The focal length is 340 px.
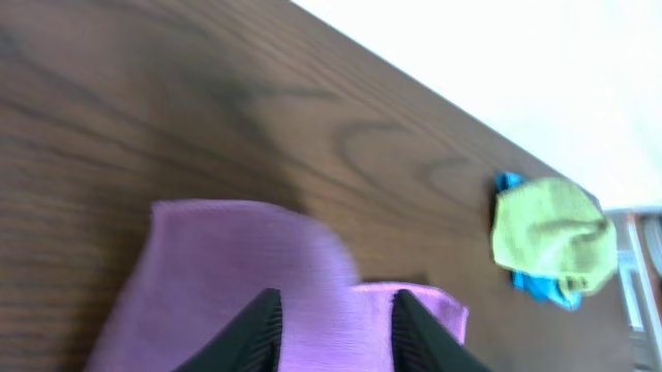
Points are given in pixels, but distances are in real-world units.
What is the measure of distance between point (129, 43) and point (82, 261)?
0.112 meters

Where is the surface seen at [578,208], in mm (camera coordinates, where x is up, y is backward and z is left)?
(-26, -407, -300)

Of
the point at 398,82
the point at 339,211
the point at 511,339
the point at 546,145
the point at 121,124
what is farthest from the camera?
the point at 546,145

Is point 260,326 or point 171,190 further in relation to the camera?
point 171,190

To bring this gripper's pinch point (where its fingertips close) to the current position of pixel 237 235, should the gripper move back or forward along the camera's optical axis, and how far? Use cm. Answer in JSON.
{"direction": "forward", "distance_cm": 9.5}

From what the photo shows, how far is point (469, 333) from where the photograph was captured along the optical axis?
12.51 inches

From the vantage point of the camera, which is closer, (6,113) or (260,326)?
(260,326)

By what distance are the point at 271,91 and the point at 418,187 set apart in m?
0.163

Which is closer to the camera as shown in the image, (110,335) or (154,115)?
(110,335)

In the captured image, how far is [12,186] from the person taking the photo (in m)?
0.134

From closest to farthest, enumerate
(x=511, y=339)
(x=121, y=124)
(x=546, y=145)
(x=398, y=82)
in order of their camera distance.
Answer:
(x=121, y=124) < (x=398, y=82) < (x=511, y=339) < (x=546, y=145)

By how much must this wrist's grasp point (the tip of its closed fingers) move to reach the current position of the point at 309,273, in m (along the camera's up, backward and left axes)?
(-0.022, -0.121, 0.014)

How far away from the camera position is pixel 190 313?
16.6 cm

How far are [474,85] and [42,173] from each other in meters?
0.393

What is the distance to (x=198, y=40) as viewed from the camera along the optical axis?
20.1 cm

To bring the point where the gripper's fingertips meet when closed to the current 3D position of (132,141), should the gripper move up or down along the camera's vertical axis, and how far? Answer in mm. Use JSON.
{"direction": "up", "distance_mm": 56}

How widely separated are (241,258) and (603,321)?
713mm

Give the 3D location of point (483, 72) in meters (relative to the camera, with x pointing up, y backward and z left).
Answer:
(0.126, -0.370, -0.166)

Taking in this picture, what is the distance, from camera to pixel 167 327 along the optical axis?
0.158m

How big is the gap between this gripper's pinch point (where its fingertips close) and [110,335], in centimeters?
11.1

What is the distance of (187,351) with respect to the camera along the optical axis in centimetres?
16.2

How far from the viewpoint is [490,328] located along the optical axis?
34.6 centimetres

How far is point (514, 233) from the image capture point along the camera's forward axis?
0.382 meters

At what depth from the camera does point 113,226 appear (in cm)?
15.3

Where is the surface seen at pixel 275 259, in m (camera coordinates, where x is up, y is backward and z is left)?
(-0.044, -0.203, 0.035)

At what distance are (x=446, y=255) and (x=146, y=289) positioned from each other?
257mm

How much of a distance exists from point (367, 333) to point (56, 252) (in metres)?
0.187
